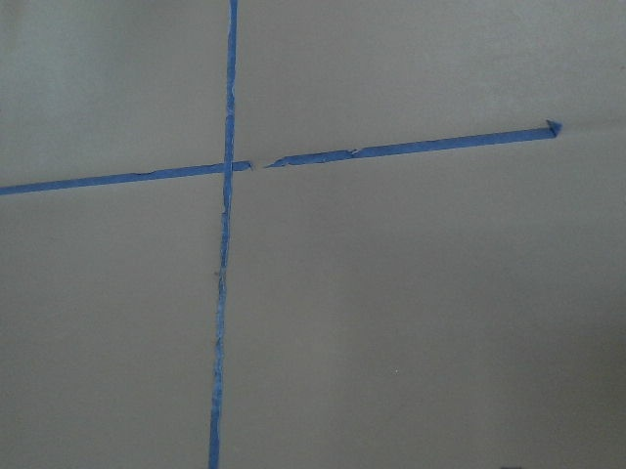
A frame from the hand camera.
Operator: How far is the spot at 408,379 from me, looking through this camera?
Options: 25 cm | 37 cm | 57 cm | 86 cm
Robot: 37 cm
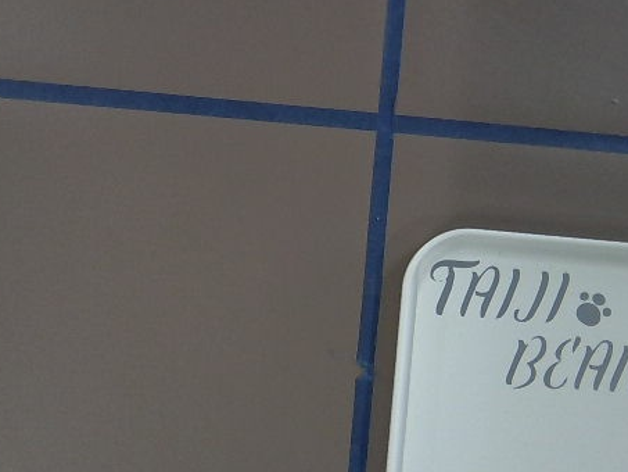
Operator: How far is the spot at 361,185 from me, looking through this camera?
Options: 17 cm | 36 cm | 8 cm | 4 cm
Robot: 36 cm
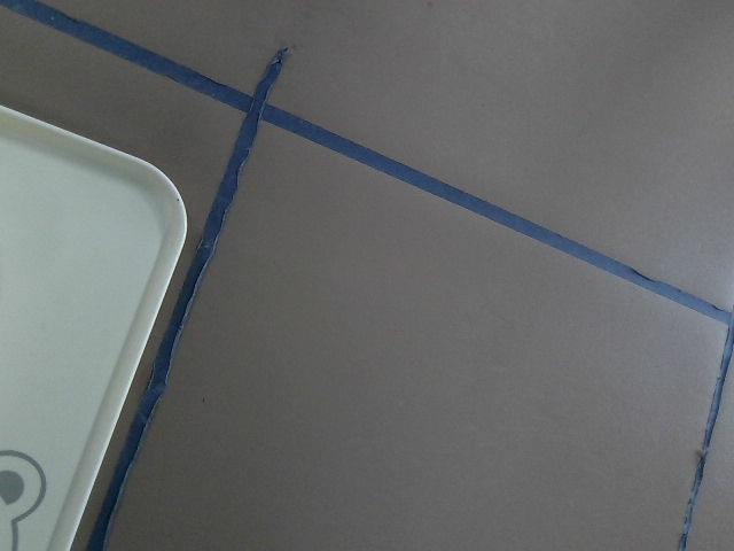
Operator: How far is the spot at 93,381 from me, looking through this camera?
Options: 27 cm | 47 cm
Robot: 27 cm
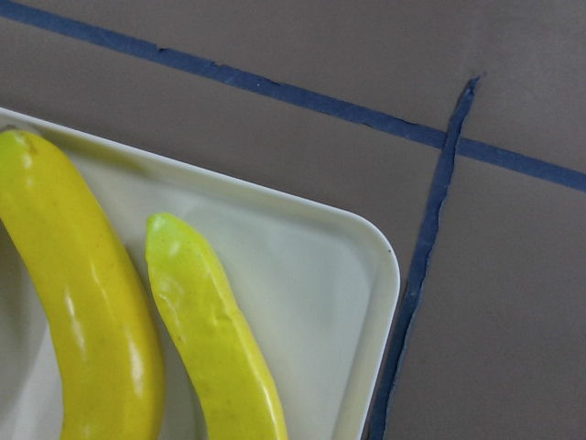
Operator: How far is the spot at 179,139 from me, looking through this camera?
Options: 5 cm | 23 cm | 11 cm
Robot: 23 cm
